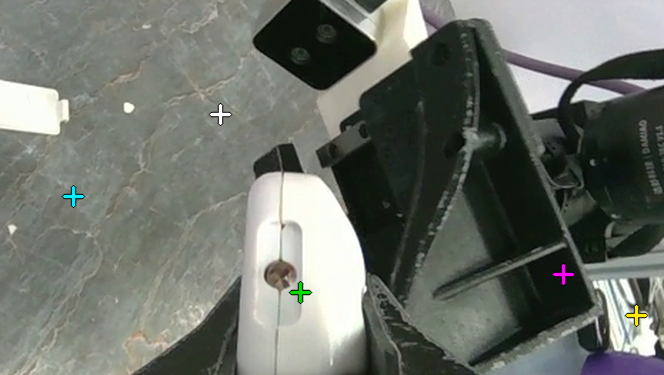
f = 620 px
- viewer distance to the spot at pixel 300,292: 0.097 m
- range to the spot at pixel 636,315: 1.053 m
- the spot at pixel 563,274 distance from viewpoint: 0.189 m
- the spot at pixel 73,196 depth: 0.318 m
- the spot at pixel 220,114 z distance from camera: 0.409 m
